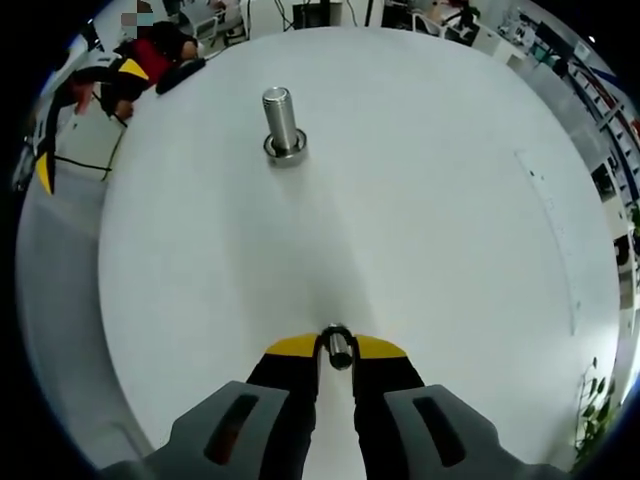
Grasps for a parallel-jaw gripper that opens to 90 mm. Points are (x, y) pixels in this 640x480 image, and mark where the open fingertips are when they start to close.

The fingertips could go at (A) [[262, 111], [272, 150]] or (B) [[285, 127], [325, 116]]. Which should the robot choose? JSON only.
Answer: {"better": "A", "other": "finger_hits_object"}

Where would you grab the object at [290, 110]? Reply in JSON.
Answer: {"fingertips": [[255, 131], [309, 119]]}

